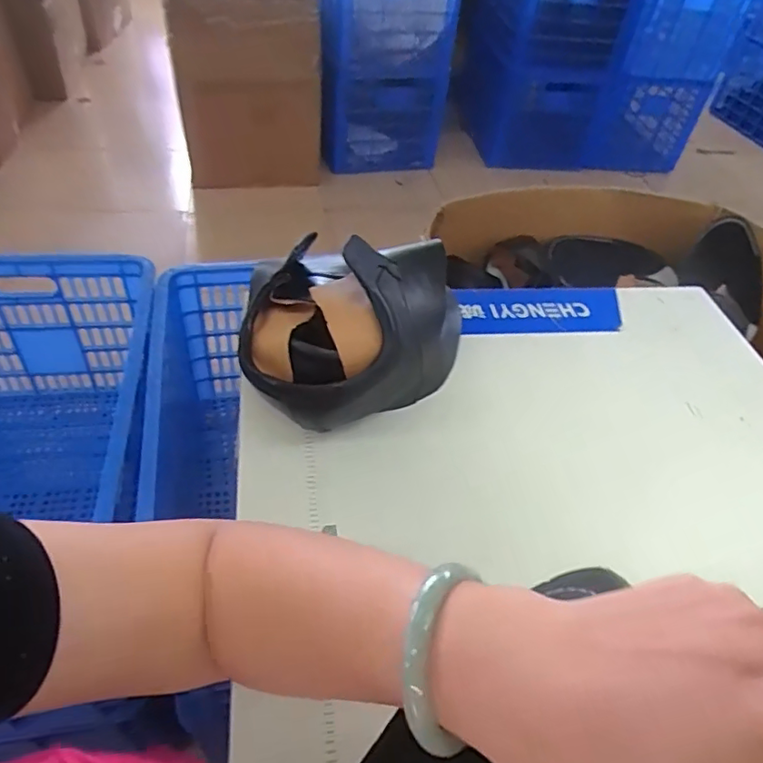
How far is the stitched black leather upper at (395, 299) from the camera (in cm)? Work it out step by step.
Edge pixels: (239, 332), (460, 332)
Physical size: about 19.4 cm
Size in the image = 460 - 239 = 221 px
Focal length: about 580 px
Distance = focal length * physical size / size in the image = 580 * 19.4 / 221 = 50.9 cm
